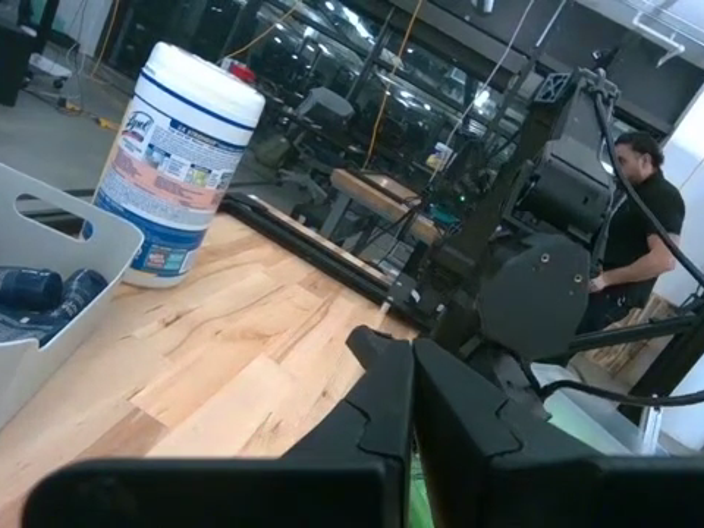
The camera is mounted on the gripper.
When the spot at pixel column 443, row 62 and the spot at pixel column 440, row 387 are compared by distance to the camera, the closer is the spot at pixel column 440, row 387.
The distance separating the spot at pixel column 270, row 132 and the spot at pixel column 15, row 179 is roughly 4.01 metres.
The distance separating the spot at pixel column 357, row 160 and the spot at pixel column 440, row 387 is roughly 4.05 metres.
The image puts the spot at pixel column 270, row 132 at a depth of 4.20 metres.
Looking at the spot at pixel column 15, row 179 and the spot at pixel column 250, row 25, the one further back is the spot at pixel column 250, row 25.
From the viewpoint, the spot at pixel column 357, row 160 is farther than the spot at pixel column 62, row 371 by approximately 3.70 metres.
